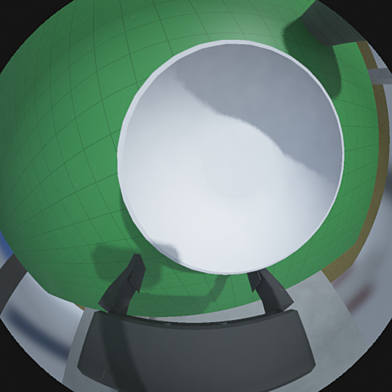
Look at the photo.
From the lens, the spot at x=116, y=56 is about 6.7 centimeters away.
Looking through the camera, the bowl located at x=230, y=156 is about 10.6 centimeters away.
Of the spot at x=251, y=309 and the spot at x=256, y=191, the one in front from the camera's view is the spot at x=256, y=191.
